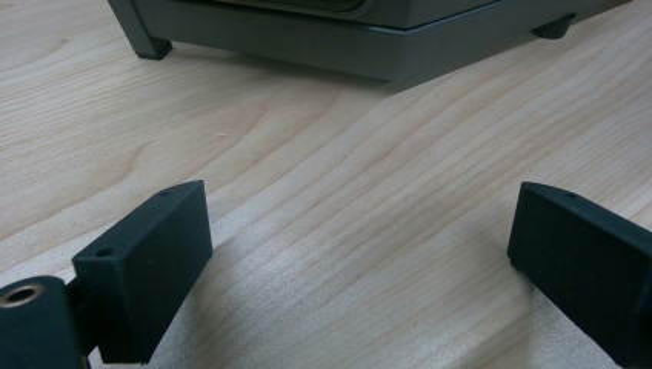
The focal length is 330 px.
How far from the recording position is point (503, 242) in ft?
0.449

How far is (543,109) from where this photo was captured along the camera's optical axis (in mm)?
182

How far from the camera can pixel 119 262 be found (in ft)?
0.212

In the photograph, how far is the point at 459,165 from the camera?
0.526ft

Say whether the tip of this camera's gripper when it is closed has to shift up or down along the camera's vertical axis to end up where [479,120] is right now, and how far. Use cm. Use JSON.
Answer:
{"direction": "up", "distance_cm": 4.2}

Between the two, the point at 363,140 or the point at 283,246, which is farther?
the point at 363,140

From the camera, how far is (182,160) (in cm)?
16.3

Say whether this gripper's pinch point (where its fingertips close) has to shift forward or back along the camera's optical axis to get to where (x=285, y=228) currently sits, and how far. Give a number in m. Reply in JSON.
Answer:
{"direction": "forward", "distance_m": 0.027}

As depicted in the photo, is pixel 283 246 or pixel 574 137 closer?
pixel 283 246

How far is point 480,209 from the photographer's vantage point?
0.146 m

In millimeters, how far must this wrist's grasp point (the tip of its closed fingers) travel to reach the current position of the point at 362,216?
32

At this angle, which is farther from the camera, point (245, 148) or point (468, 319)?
point (245, 148)

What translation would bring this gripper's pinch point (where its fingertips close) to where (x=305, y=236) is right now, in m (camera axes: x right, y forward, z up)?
(-0.018, 0.025, -0.014)

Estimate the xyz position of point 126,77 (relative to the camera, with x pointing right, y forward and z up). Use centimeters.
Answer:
(-12.1, 20.1, 6.5)

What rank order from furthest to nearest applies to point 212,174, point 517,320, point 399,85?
point 399,85
point 212,174
point 517,320

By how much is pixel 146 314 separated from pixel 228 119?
0.411 ft

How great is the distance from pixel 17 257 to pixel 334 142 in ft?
0.468

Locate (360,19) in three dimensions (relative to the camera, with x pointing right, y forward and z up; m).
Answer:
(0.016, 0.157, 0.078)

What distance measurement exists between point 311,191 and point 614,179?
0.142 meters

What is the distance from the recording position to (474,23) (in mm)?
173

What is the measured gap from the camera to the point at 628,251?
0.068 metres

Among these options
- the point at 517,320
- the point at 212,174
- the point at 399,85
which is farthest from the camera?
the point at 399,85

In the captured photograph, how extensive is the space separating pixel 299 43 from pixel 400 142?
7.4 centimetres

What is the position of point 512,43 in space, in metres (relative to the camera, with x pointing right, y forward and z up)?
(0.124, 0.219, 0.093)

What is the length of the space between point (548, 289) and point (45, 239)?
18.4 cm

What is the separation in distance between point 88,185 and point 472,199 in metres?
0.176

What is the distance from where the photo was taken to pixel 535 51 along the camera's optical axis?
0.705 feet
